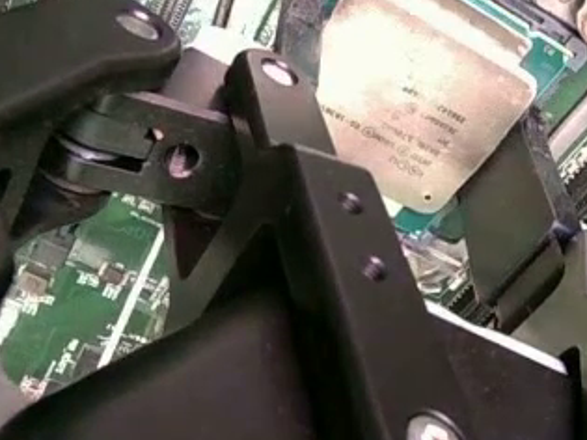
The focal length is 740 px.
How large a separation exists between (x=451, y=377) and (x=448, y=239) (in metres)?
0.10

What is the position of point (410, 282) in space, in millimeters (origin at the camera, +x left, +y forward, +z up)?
(-14, 84, -7)

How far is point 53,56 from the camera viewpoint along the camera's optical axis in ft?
0.31

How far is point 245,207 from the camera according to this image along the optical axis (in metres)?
0.10

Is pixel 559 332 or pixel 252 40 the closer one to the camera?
pixel 559 332

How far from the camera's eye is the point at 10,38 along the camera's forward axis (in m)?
0.09

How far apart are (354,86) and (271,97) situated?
37 millimetres

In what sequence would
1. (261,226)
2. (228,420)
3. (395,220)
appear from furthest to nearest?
(395,220)
(261,226)
(228,420)

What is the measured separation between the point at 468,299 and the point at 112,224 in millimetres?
87

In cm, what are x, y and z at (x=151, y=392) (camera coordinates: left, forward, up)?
(1.2, 6.6, -1.5)

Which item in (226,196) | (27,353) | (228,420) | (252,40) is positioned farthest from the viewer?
(27,353)

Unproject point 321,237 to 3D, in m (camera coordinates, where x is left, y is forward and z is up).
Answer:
(-0.003, 0.083, -0.002)

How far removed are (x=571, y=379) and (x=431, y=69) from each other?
0.07 m

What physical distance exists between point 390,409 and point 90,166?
0.06m

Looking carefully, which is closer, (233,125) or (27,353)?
(233,125)

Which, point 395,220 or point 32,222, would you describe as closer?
point 32,222

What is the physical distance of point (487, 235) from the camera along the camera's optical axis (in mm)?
147

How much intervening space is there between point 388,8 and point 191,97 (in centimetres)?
4.1

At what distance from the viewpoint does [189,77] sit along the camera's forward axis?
116mm

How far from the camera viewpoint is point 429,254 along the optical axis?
0.17 meters

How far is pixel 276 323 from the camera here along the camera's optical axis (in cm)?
7.9

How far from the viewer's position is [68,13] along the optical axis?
103 mm

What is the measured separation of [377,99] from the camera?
144 mm
